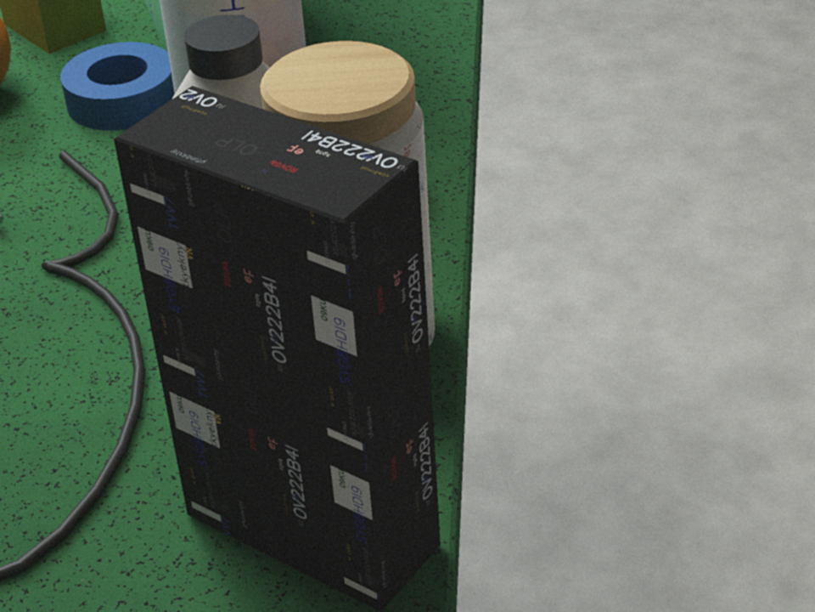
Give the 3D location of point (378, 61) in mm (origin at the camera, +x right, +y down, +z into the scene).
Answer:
(-11, -93, 603)

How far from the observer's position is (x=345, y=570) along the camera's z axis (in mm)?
555

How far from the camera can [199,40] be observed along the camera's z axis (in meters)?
0.628

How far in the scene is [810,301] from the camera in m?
1.829

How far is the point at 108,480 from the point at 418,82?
0.321m

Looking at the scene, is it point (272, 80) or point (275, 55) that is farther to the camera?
point (275, 55)

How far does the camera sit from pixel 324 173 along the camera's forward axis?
0.473 metres

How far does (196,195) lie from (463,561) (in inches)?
43.21

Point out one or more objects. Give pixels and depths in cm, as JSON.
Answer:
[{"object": "box", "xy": [289, 336], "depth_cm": 49.9}]

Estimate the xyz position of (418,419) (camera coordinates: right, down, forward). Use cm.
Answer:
(0.4, 3.8, 53.3)

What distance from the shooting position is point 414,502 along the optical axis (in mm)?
551

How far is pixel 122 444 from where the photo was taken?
626mm

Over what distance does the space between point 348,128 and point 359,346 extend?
0.121m

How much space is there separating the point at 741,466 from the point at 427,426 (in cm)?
114.1

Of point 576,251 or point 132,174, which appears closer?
point 132,174

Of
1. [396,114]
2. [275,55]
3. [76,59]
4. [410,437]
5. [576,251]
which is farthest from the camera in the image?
[576,251]

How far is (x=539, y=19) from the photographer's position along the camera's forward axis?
239.5 centimetres

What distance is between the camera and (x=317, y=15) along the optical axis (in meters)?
0.910
